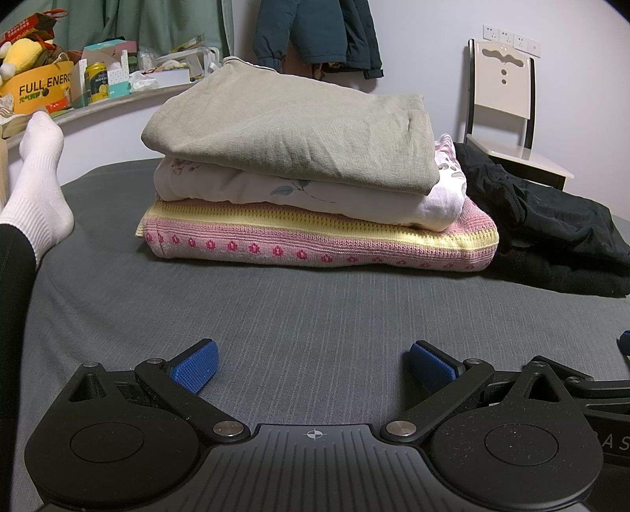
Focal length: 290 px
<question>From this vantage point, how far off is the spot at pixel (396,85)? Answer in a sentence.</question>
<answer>It's about 1173 millimeters away.</answer>
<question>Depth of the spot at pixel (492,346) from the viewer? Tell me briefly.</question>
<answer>Somewhere near 142 millimeters.</answer>
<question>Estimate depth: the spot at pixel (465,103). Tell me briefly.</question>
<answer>1137 millimeters, roughly.</answer>
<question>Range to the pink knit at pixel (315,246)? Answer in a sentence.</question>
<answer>The camera is 188 millimeters from the pink knit at pixel (315,246).</answer>
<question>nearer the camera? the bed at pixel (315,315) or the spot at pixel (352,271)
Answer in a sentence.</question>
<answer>The bed at pixel (315,315) is nearer.</answer>
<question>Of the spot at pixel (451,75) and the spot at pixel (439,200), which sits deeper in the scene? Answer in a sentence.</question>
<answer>The spot at pixel (451,75) is deeper.</answer>
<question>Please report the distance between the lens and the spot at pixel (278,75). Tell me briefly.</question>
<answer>Approximately 244 millimeters.</answer>
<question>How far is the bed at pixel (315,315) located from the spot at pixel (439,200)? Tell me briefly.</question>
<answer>Approximately 99 millimeters.</answer>
